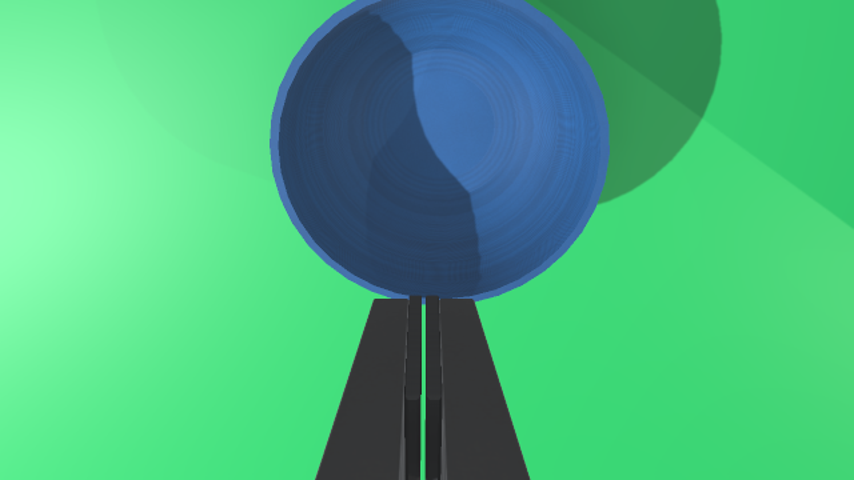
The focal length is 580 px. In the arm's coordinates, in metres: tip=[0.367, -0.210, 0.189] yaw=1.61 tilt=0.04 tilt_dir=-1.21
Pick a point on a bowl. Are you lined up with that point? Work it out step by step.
Bowl: at (439, 146)
Spot straight below the gripper: (439, 127)
Offset right in the picture ~ 0.001 m
Offset up in the picture ~ -0.008 m
Picture right, in the arm's axes = (cos(yaw), sin(yaw)) = (cos(1.61), sin(1.61)) = (-0.039, 0.999)
Picture up, in the arm's axes = (-sin(yaw), cos(yaw)) = (-0.999, -0.039)
Move = offset right * picture right + offset up * picture up = 0.001 * (-0.039, 0.999) + (-0.008) * (-0.999, -0.039) = (0.008, 0.001) m
New position = tip + move = (0.367, -0.210) + (0.008, 0.001) = (0.375, -0.209) m
Length of the move = sqrt(0.008**2 + 0.001**2) = 0.008 m
Lined up (within 0.02 m)? 0.008 < 0.02, so yes
